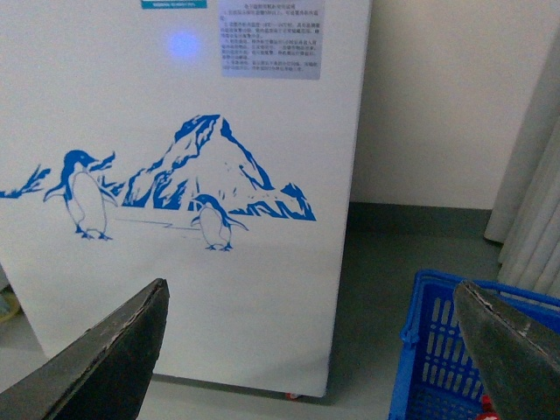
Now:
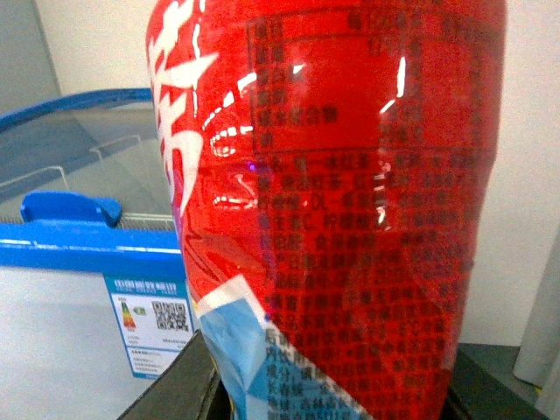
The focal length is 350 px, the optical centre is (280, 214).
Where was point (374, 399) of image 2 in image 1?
out of view
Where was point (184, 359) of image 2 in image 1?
on the gripper
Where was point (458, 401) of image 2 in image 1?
on the gripper
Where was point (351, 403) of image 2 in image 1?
out of view
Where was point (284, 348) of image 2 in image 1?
out of view
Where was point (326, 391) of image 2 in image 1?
out of view
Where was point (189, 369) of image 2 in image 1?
on the gripper
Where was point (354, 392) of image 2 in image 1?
out of view
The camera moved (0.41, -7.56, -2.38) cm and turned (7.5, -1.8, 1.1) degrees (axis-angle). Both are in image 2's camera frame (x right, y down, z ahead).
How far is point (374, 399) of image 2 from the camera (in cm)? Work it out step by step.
In image 1: out of view, so can't triangulate
Estimated depth: about 6.1 cm
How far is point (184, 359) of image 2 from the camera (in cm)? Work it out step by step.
In image 1: it moves with the camera, so can't triangulate
Estimated depth: about 7.0 cm
